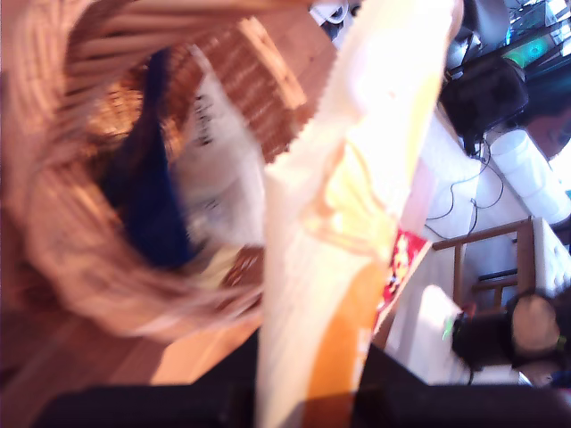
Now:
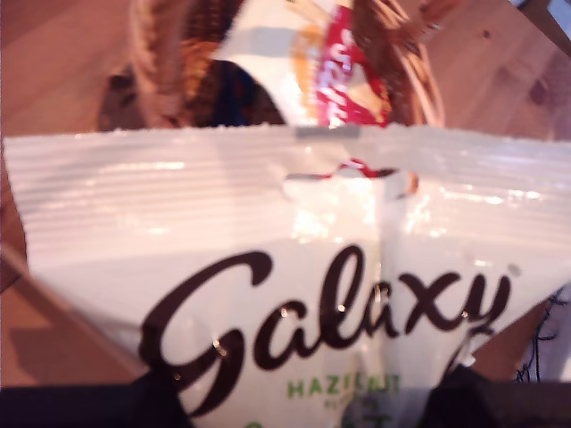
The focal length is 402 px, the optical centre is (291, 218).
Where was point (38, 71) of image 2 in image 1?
out of view
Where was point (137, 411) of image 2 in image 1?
on the gripper
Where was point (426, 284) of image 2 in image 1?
out of view
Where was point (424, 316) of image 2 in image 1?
out of view
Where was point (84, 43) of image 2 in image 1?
out of view
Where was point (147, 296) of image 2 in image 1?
out of view
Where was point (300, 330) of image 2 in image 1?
out of view
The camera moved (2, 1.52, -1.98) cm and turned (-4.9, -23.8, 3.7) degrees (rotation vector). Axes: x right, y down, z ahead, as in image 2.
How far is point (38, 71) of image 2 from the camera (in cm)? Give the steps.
Same point in image 1: out of view, so can't triangulate
Depth by eye ≈ 32.4 cm
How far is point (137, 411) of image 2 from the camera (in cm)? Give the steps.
Same point in image 1: it moves with the camera, so can't triangulate
Depth by eye ≈ 5.4 cm
